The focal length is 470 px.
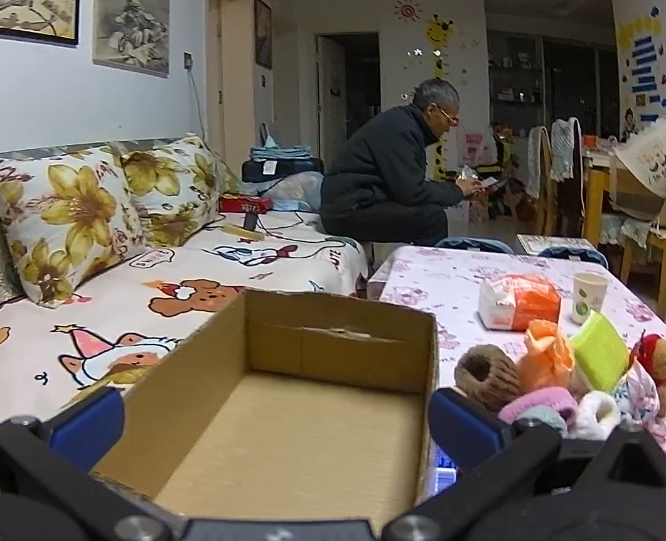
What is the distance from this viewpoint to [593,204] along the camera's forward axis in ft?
6.423

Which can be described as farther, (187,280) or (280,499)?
(187,280)

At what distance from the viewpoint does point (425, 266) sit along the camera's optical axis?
38.55 inches

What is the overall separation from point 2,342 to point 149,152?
87.8 centimetres

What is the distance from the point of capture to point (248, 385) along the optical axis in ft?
1.475

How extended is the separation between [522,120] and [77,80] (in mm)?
4014

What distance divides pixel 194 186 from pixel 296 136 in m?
2.580

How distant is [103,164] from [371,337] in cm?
95.6

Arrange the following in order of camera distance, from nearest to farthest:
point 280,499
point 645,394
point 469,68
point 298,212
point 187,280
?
point 280,499 < point 645,394 < point 187,280 < point 298,212 < point 469,68

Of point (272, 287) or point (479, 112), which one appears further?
point (479, 112)

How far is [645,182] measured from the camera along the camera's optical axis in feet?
5.437

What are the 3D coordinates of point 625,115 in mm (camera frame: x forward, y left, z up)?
(2677, -2065, 1068)

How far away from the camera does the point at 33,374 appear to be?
0.584 m

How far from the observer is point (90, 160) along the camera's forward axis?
3.376 feet

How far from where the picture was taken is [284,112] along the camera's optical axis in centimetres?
362.7

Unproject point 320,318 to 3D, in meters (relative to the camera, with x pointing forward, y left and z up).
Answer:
(0.449, 0.012, -0.046)

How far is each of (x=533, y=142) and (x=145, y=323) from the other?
8.011 ft

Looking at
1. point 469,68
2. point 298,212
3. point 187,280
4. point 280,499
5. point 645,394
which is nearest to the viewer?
point 280,499

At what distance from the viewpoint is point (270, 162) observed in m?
2.030

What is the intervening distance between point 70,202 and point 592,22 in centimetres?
468.1

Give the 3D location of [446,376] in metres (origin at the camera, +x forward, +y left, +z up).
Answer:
(0.524, -0.133, -0.122)

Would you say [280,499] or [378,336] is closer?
[280,499]

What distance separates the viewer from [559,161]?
6.889 feet
